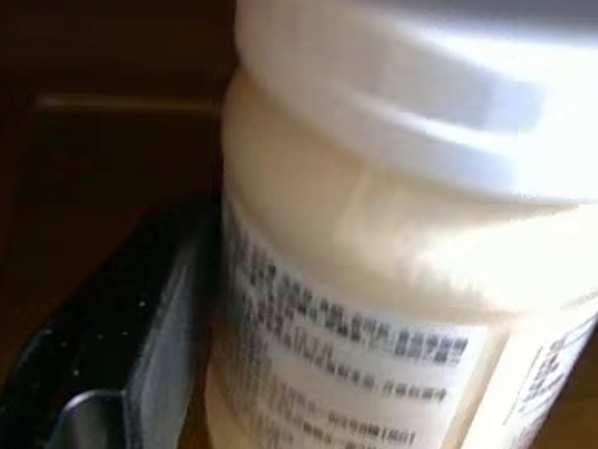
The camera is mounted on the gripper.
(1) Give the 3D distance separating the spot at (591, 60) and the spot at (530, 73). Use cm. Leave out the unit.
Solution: 0.6
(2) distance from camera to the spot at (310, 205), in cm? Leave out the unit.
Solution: 7.8
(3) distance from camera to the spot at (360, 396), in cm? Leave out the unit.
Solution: 9.0
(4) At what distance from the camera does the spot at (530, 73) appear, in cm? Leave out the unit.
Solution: 6.1
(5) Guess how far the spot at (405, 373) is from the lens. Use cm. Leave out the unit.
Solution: 8.3
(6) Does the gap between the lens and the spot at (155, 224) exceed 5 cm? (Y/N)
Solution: Y.
